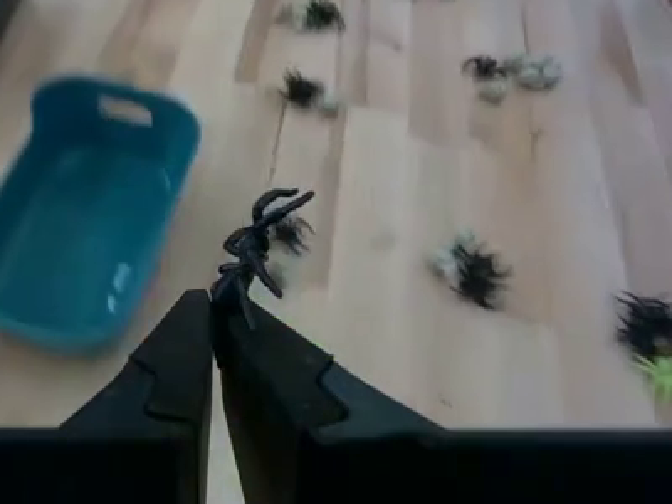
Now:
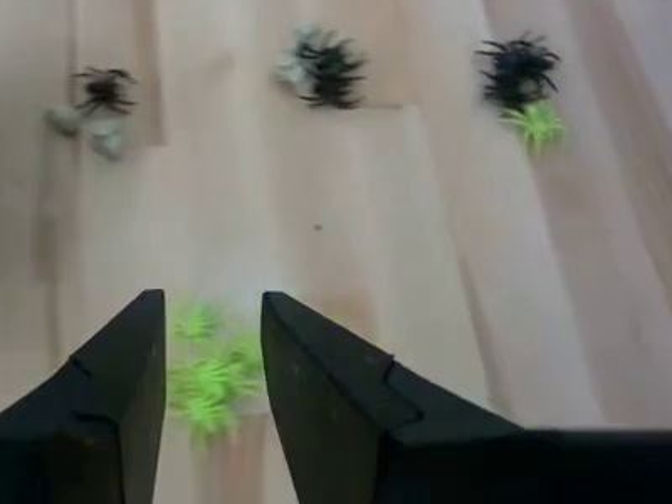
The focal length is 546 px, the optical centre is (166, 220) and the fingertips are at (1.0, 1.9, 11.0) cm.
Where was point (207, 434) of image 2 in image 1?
out of view
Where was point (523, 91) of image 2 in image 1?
[655, 344]
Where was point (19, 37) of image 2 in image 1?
[227, 172]
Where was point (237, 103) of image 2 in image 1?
[393, 275]
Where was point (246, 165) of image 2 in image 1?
[391, 328]
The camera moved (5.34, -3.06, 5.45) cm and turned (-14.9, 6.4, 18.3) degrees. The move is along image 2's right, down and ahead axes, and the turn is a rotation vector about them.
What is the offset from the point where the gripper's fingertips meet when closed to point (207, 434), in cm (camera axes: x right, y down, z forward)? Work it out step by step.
Match in image 1: out of view, so can't triangulate
Depth ≈ 23.0 cm
Right of the camera = (x - centre x) × depth / focal length = (207 - 166) × 23.0 / 546 = 1.7 cm
Down from the camera = (y - centre y) × depth / focal length = (434 - 220) × 23.0 / 546 = 9.0 cm
Offset = (right, down, depth) - fingertips = (1.7, 9.0, 23.0) - (1.0, 1.9, 11.0) = (0.7, 7.1, 12.0) cm
Between the fingers? no
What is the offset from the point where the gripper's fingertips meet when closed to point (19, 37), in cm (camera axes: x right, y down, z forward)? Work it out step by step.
Match in image 1: (227, 172)
Lens distortion: small
Corrected for the turn = (227, 172) rotated by (14.9, -6.4, -18.3) degrees = (126, 17)
Parallax in x = 126 - 19 = 107 px
Pixels from centre = 126 - 166 = -40 px
Depth = (focal length × move right - pixels from centre × move ahead) / parallax = (546 × 5.34 - (-40) × 5.45) / 107 = (2915.64 - (-218)) / 107 = 3133.64 / 107 = 29.3 cm
Right of the camera = (x - centre x) × depth / focal length = (19 - 166) × 29.3 / 546 = -7.9 cm
Down from the camera = (y - centre y) × depth / focal length = (37 - 220) × 29.3 / 546 = -9.8 cm
Offset = (right, down, depth) - fingertips = (-7.9, -9.8, 29.3) - (1.0, 1.9, 11.0) = (-8.9, -11.7, 18.3) cm
Between the fingers? no
